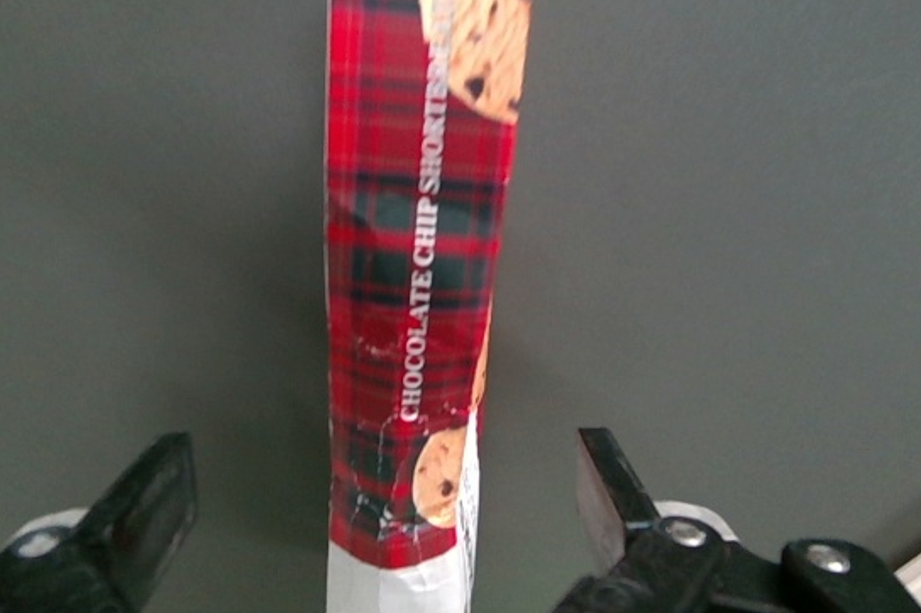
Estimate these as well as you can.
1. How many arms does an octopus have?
Eight
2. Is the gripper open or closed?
The gripper is open, with its fingers spread apart.
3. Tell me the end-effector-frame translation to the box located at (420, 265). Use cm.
1.0 cm right; 4.3 cm up; 0.2 cm back
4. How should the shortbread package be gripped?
Grip it gently by its two long sides so the packaging and the biscuits aren't crushed.
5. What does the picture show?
A red tartan package of chocolate chip shortbread stands out against a plain grey background, with black gripper fingers on either side.
